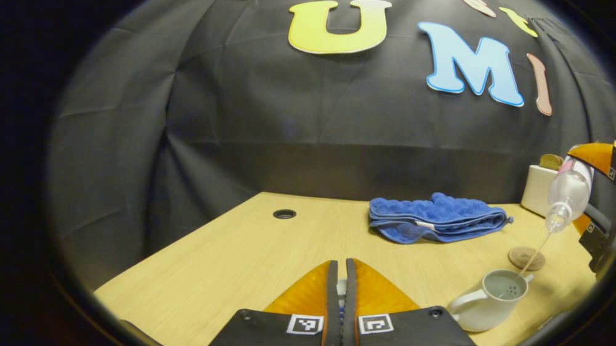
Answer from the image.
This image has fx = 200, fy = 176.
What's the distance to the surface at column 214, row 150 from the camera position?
62.9 cm.

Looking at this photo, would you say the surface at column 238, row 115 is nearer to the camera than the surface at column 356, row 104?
No.

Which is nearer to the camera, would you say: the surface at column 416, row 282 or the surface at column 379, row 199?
The surface at column 416, row 282.

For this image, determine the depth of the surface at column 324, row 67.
49.8 cm.

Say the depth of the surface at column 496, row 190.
42.0 cm.

